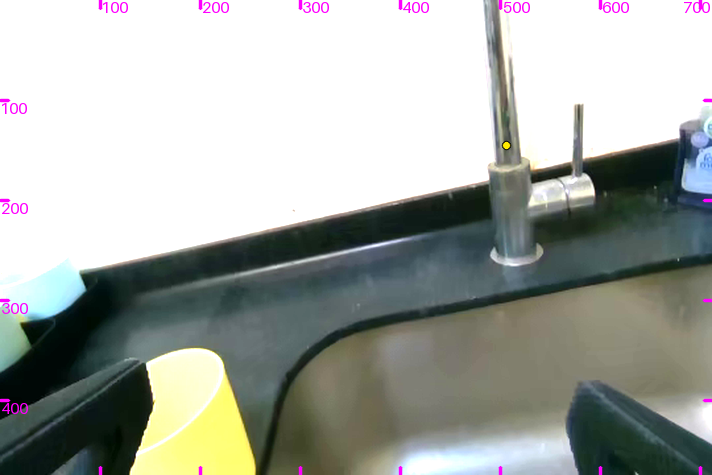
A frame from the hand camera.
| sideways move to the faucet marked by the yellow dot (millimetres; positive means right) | +129 |
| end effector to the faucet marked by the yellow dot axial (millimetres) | 322 |
